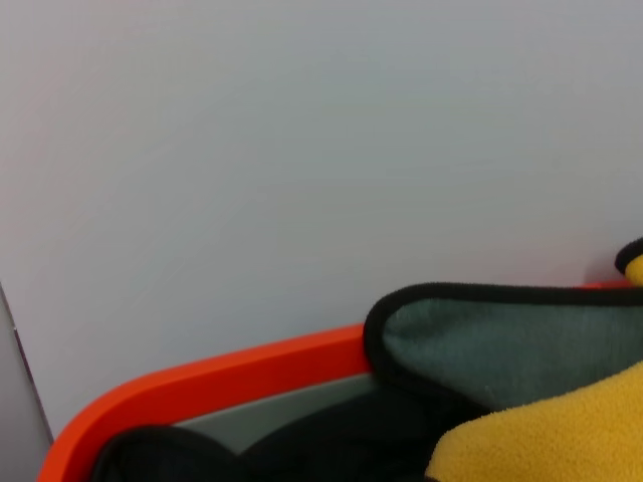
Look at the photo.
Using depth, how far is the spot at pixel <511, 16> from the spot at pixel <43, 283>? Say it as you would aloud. thirty-two centimetres
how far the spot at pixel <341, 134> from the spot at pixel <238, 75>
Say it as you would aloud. seven centimetres
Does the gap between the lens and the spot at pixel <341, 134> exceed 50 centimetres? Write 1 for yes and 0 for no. 0
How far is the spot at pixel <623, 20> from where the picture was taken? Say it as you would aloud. thirty-seven centimetres
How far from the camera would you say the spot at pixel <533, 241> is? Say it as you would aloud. forty-three centimetres
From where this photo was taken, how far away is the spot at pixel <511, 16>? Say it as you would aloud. thirty-five centimetres
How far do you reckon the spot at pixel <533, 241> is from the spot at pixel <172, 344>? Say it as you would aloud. twenty-five centimetres
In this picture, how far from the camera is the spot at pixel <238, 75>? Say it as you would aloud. thirty-four centimetres
